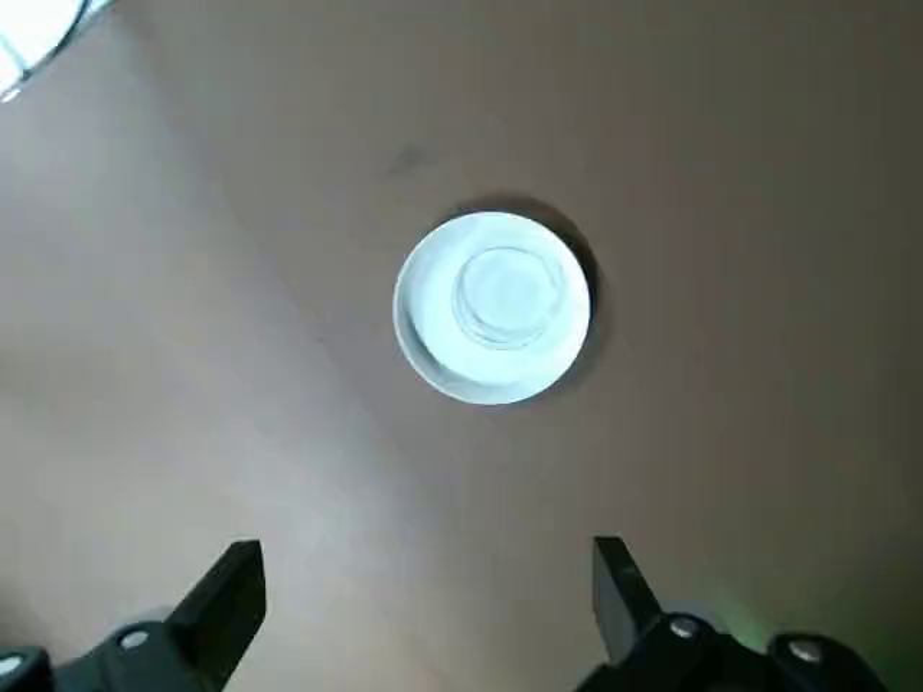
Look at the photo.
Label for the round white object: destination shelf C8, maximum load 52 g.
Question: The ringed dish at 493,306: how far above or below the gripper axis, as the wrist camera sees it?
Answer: 5.0 cm up

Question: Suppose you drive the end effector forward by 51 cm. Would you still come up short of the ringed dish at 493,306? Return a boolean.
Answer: false

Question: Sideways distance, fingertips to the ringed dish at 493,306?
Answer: 3.6 cm right

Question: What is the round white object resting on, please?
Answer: A plain brownish surface

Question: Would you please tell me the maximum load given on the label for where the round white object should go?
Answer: The maximum load given on the label is 52 g.

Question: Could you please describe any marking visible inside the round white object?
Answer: There is a smaller circular ring inside it.

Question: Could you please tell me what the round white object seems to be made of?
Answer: Plastic, it seems

